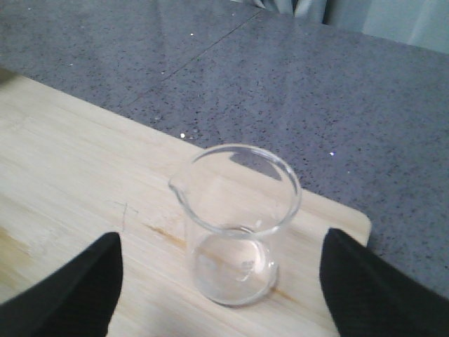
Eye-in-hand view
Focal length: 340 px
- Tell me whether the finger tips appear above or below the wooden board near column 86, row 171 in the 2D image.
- Below.
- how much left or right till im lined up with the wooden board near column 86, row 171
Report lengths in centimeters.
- Left by 8.8 centimeters.
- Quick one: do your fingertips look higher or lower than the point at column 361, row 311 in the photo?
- Higher.
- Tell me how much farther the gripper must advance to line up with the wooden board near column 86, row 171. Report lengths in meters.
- ~0.106 meters.
